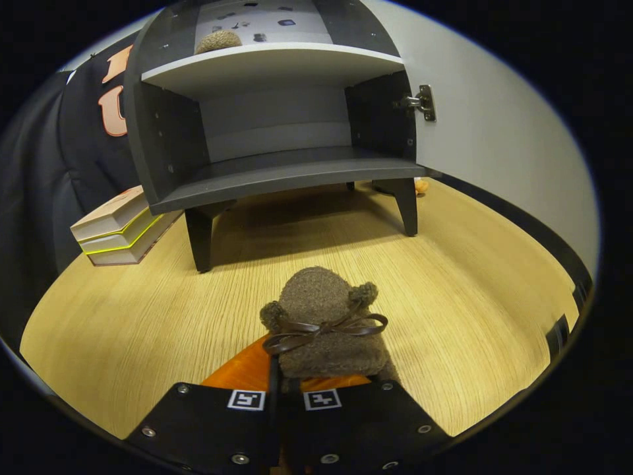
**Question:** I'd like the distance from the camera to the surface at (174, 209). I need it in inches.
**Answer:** Looks like 7.2 in.

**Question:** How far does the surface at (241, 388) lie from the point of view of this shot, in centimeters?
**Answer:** Depth: 6.9 cm.

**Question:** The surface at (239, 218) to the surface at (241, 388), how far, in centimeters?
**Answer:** I get 35.2 cm.

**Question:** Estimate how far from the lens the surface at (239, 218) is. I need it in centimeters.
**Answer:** Close to 38.1 cm.

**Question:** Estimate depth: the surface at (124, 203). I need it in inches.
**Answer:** About 9.9 in.

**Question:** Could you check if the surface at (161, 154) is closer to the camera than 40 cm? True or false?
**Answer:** true

